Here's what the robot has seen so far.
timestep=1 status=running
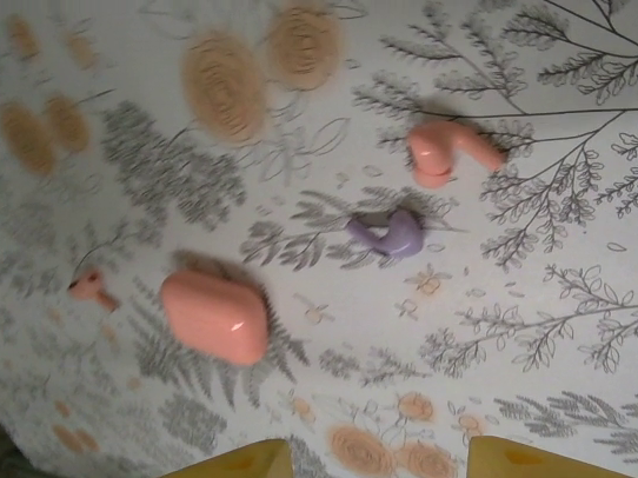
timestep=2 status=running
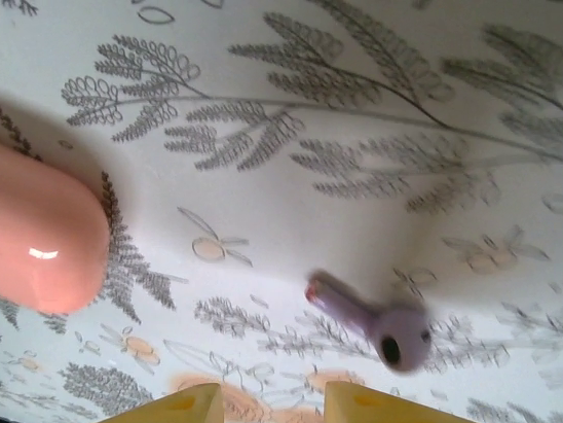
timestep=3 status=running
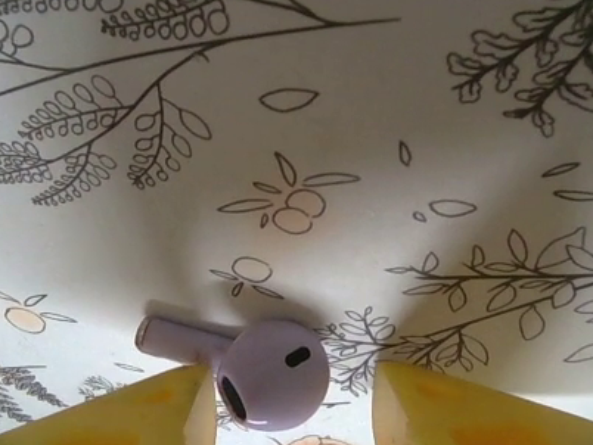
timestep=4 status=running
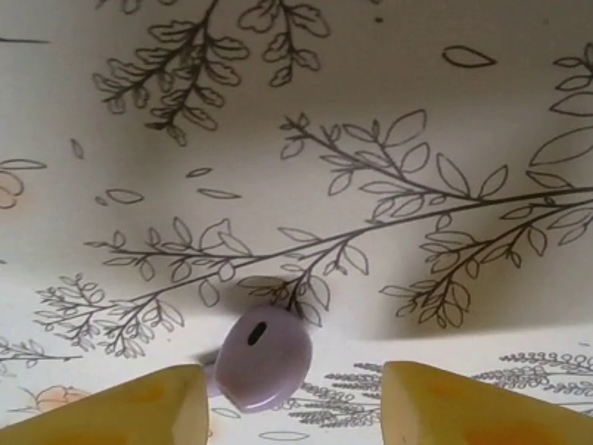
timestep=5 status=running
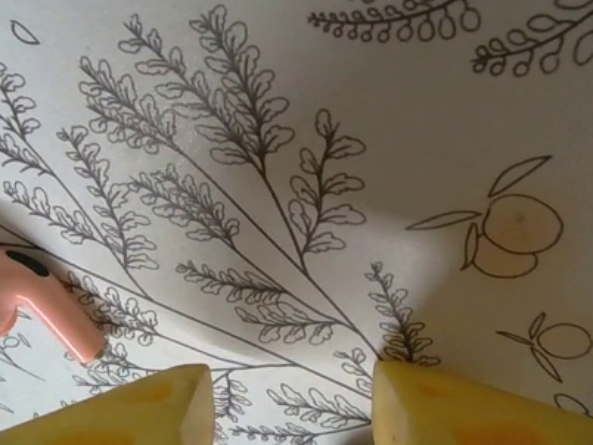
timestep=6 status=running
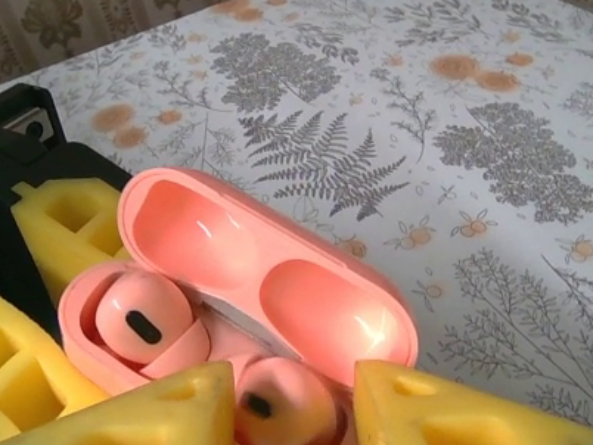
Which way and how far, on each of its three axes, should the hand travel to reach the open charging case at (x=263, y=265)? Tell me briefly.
0.5 cm to the left, 1.4 cm up and 1.5 cm forward.
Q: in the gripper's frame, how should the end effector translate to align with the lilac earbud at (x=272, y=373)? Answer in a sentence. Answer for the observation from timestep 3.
Shift it 0.3 cm to the left and 1.0 cm up.
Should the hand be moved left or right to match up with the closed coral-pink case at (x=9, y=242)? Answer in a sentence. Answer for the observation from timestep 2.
That's left.
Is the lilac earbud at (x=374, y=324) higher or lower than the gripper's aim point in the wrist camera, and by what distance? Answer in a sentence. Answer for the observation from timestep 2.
Jog 1.0 cm up.
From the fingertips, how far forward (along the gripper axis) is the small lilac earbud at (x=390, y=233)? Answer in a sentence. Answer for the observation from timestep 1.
It's 9.0 cm.
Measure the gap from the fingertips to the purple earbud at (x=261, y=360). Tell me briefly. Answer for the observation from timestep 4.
About 1.0 cm from the purple earbud at (x=261, y=360).
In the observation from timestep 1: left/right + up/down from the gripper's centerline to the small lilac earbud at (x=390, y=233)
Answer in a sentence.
Adjust 0.5 cm to the right and 1.7 cm up.
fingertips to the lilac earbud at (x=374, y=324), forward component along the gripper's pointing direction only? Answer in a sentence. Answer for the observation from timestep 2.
The lilac earbud at (x=374, y=324) is 1.5 cm ahead.
